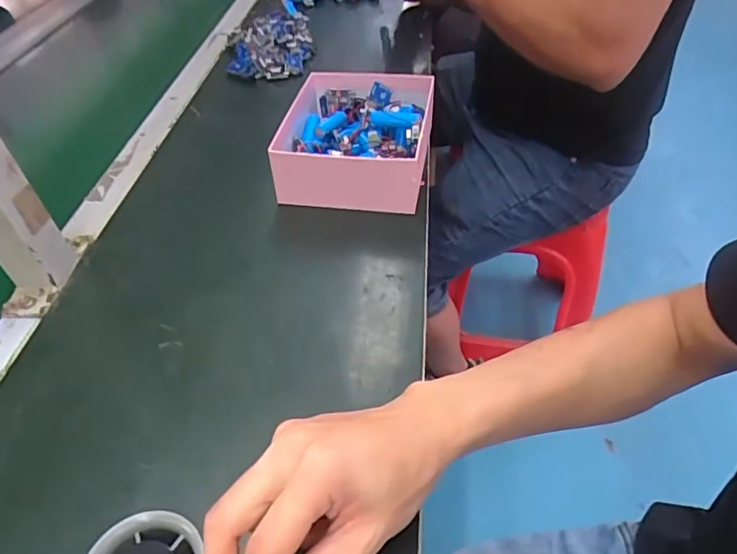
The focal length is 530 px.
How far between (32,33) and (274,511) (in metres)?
1.156

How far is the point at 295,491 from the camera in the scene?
22.0 centimetres

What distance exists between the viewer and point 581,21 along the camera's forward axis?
2.065ft

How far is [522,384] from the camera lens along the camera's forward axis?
31.8 cm

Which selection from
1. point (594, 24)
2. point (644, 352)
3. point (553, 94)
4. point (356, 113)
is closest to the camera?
point (644, 352)

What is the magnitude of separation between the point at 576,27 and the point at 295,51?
13.91 inches

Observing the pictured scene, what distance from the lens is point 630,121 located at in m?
0.776

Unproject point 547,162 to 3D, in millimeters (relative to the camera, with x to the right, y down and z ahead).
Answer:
(274, -174, 827)

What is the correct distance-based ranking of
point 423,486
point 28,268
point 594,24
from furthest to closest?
point 594,24 > point 28,268 > point 423,486

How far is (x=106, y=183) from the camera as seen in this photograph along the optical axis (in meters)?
0.548

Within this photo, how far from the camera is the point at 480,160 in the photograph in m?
0.819

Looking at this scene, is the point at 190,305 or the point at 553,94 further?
the point at 553,94

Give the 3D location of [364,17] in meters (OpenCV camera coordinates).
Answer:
(-0.007, -0.420, 0.876)

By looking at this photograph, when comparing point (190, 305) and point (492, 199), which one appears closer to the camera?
point (190, 305)

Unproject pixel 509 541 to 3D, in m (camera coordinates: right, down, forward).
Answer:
(0.115, 0.217, 0.425)

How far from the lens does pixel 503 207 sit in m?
0.804

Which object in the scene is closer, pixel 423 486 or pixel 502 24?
pixel 423 486

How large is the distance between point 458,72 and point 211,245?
79.8cm

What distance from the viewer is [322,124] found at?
1.755 feet

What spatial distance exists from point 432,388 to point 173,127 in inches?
18.67

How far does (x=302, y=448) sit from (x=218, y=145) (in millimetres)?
447

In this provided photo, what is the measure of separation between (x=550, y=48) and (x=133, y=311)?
0.551 m

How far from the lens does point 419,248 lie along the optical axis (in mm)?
470
